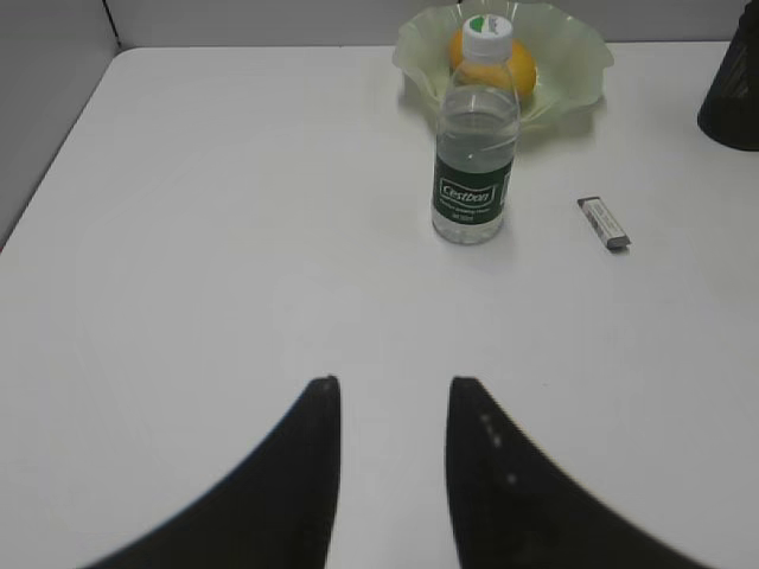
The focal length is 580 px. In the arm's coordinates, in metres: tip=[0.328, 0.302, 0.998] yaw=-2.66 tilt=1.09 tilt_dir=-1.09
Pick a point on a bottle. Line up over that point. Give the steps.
Bottle: at (478, 123)
Going straight down, the gripper lands: below the image
Offset right in the image: about 0.063 m
Offset up in the image: about 0.280 m
Image right, in the arm's axes = (cos(yaw), sin(yaw)) = (cos(-2.66), sin(-2.66)) = (-0.886, -0.463)
Image up, in the arm's axes = (-sin(yaw), cos(yaw)) = (0.463, -0.886)
Move = offset right * image right + offset up * image up = 0.063 * (-0.886, -0.463) + 0.280 * (0.463, -0.886) = (0.074, -0.277) m
Goal = tip + move = (0.328, 0.302) + (0.074, -0.277) = (0.402, 0.025) m
Length of the move = sqrt(0.074^2 + (-0.277)^2) = 0.287 m
Lined up before the move (within 0.02 m)? 0.287 >= 0.02, so no
